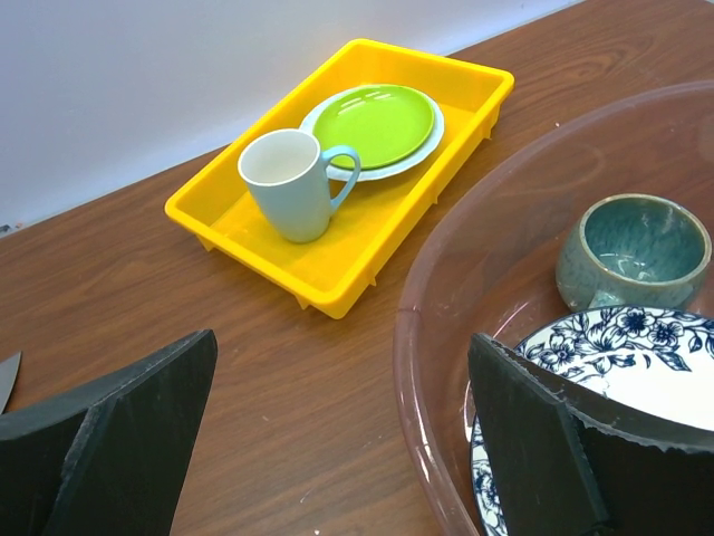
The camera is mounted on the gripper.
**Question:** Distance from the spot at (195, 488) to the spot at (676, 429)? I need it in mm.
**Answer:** approximately 385 mm

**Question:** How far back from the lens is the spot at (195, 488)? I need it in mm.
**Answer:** approximately 364 mm

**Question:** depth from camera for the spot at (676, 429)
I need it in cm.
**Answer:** approximately 7.1 cm

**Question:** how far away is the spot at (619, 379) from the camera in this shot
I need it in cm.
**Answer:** approximately 29.4 cm

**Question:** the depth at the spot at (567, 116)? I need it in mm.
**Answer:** approximately 550 mm

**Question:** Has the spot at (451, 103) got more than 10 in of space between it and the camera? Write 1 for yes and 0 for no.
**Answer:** 1

